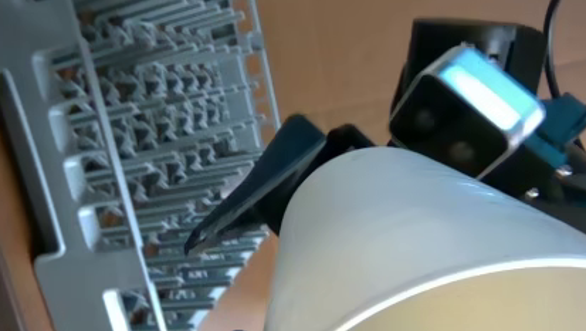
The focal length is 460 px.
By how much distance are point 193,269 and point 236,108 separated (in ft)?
1.07

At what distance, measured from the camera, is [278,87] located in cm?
93.9

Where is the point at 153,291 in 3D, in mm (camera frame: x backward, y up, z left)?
(-350, -99, 110)

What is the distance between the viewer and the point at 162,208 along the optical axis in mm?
527

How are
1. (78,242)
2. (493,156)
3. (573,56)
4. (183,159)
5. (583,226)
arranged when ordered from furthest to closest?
(573,56) → (183,159) → (78,242) → (583,226) → (493,156)

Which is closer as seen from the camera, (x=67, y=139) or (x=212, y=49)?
(x=67, y=139)

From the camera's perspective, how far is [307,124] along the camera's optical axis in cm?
20.8

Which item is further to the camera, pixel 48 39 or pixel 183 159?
pixel 183 159

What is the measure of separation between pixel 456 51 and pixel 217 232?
0.11 metres

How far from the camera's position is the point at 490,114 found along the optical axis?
0.17 m

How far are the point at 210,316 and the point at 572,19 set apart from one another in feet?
2.55

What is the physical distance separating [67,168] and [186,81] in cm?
34.1

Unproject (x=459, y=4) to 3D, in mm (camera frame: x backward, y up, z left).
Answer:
(-854, 282, -291)

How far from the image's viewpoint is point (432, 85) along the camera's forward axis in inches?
6.91

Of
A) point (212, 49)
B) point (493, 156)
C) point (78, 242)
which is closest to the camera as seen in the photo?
point (493, 156)

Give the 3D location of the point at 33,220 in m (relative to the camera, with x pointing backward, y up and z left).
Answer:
(-0.365, -0.046, 0.216)

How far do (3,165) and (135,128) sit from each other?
0.18 m

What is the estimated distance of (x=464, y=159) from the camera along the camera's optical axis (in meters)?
0.19

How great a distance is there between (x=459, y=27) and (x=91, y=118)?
0.25 m

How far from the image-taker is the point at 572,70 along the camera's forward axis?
849 millimetres

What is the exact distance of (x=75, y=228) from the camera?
345mm

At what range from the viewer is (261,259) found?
35.47 inches
